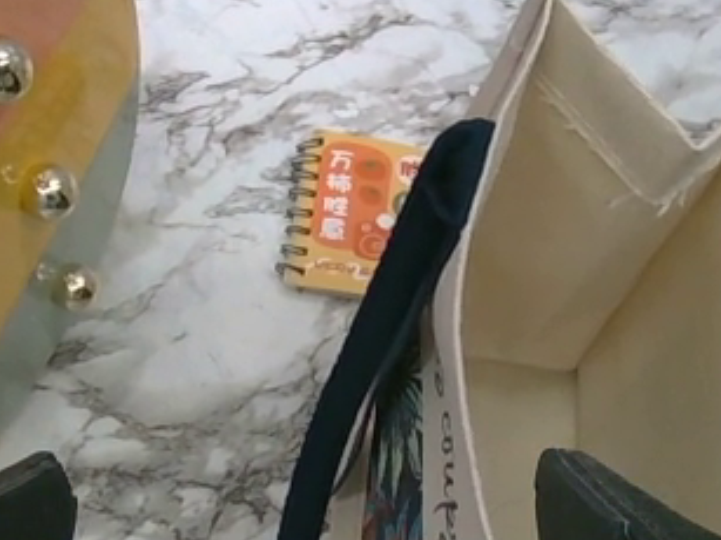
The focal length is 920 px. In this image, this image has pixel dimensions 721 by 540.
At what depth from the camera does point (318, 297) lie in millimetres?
515

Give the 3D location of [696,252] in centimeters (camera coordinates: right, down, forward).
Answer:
(12.8, -0.6, 35.5)

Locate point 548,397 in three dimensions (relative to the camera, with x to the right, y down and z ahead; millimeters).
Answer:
(101, 69, 495)

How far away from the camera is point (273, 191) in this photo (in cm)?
54.5

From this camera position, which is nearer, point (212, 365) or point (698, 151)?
point (698, 151)

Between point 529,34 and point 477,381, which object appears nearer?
point 529,34

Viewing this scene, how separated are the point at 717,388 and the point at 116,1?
28.9 centimetres

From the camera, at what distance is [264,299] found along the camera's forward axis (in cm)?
51.1

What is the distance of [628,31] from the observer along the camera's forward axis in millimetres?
641

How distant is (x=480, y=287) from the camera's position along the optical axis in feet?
1.394

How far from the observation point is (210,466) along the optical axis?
46.2 cm

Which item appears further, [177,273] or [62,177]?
[177,273]

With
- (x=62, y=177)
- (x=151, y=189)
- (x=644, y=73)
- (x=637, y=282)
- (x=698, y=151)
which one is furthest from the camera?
(x=644, y=73)

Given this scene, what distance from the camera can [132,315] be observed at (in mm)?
496

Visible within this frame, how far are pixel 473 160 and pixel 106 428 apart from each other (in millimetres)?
286

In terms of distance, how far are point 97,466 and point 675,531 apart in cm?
39.6

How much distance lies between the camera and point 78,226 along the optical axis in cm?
43.6

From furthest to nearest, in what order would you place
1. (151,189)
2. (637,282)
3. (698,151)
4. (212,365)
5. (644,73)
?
(644,73), (151,189), (212,365), (637,282), (698,151)

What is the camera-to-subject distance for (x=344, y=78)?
591 mm

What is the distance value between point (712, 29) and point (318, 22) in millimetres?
273

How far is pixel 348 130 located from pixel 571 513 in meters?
0.463

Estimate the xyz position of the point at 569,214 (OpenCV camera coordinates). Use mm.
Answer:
(78, -20, 347)

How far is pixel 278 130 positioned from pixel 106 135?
0.154 meters
